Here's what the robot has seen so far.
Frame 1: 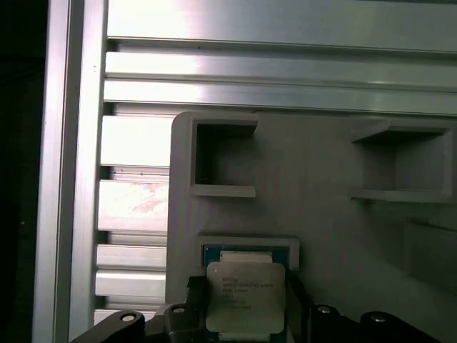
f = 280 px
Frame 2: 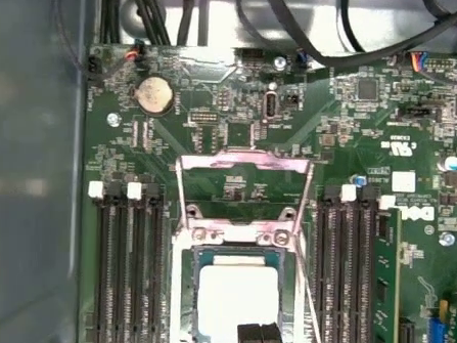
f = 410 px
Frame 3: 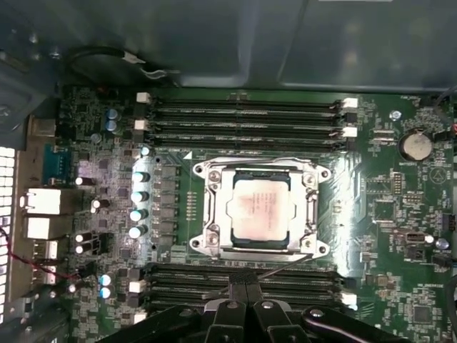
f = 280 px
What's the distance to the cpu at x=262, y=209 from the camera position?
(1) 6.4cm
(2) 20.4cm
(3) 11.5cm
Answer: (2)
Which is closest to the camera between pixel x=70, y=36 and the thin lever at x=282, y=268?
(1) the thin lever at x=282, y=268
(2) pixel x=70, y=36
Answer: (2)
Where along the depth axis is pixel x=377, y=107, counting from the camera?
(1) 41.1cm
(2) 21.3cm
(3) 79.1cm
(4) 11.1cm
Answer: (2)
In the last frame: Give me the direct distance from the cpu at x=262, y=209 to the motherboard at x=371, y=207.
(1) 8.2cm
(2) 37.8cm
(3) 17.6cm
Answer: (1)
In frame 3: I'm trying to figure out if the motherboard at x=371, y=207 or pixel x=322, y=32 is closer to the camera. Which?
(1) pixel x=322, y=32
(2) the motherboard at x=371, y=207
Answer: (1)
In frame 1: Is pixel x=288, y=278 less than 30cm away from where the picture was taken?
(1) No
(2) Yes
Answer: (2)
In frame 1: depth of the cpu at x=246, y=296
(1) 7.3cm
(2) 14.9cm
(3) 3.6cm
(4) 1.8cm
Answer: (2)
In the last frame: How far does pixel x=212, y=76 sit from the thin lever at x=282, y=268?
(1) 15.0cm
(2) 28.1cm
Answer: (1)
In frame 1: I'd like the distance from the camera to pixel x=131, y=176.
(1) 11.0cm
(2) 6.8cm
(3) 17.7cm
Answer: (3)
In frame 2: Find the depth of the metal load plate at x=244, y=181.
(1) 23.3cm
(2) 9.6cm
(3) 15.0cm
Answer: (1)
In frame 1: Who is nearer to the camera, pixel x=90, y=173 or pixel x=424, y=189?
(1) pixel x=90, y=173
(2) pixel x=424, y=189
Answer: (2)
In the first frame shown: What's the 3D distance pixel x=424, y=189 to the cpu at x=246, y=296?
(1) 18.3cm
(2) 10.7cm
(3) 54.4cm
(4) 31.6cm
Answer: (2)
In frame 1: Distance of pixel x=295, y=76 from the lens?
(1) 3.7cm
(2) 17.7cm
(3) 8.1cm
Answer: (2)
